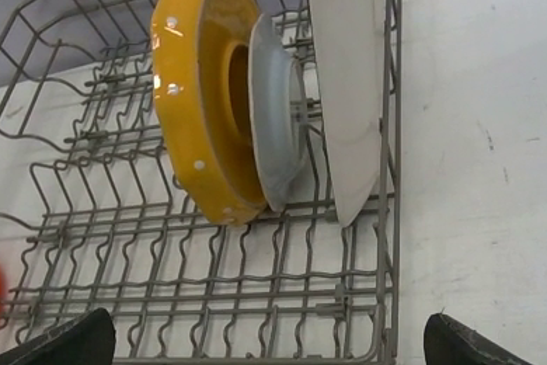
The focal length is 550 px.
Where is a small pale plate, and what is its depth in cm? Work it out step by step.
Position in the image: (277, 75)
Edges: (273, 25), (283, 207)
Apparent size = √((283 − 273)² + (207 − 25)²) = 182 px
True size ≈ 13.5 cm
Depth = focal length × true size ÷ apparent size = 550 × 13.5 ÷ 182 = 40.8 cm
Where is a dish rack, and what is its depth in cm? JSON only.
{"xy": [279, 306], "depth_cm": 43.3}
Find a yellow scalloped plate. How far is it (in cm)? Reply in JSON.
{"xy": [204, 16], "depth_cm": 34.9}
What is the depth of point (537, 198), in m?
0.410
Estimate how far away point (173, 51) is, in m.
0.334
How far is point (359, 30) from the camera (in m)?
0.306
